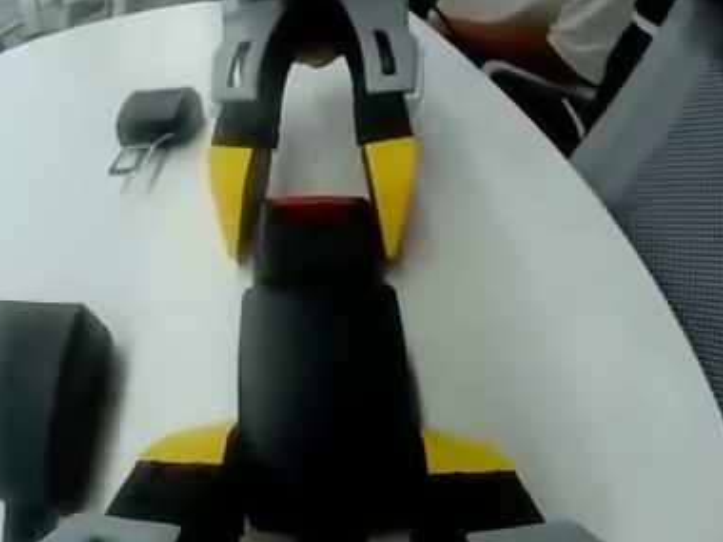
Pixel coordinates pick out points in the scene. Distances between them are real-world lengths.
[INFO] the point at <183, 48> ↔ the point at <389, 232> distance: 36.5 centimeters.
[INFO] the point at <552, 242> ↔ the point at <486, 385> distance: 10.0 centimeters.
[INFO] the point at <27, 354> ↔ the point at <84, 381> distance: 2.3 centimeters.
[INFO] the point at <84, 381> depth value: 11.1 centimeters.
[INFO] the point at <31, 415> vs the point at <389, 232> closest: The point at <31, 415>.
